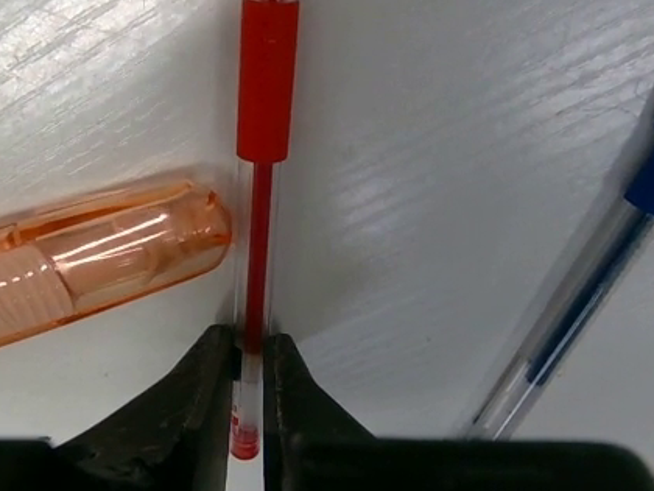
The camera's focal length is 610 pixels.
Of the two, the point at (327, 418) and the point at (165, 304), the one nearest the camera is the point at (327, 418).
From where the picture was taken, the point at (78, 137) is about 5 inches away.
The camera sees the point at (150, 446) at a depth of 3 inches.
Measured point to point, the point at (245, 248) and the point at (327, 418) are 2 inches apart.
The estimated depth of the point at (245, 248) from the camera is 5 inches.
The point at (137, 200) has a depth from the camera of 5 inches.
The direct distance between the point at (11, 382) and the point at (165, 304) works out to 2 inches.
